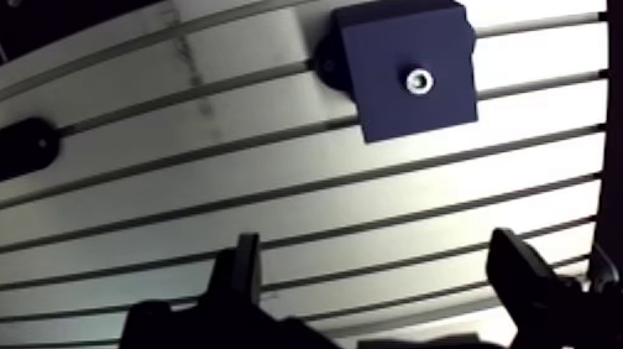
In the real scene, pixel [288, 90] and pixel [465, 217] are separated by 19.2 cm, point to point.
In camera coordinates, pixel [446, 159] has a depth of 38.1 cm.
The scene depth at pixel [465, 217] is 40.6 cm.
Pixel [560, 4] has a depth from the camera of 31.1 cm.
The depth of pixel [288, 90] minus the depth of pixel [538, 258] comes out to 20.5 cm.
In terms of distance to the camera, between pixel [287, 129] and pixel [429, 285] the larger belongs to pixel [429, 285].
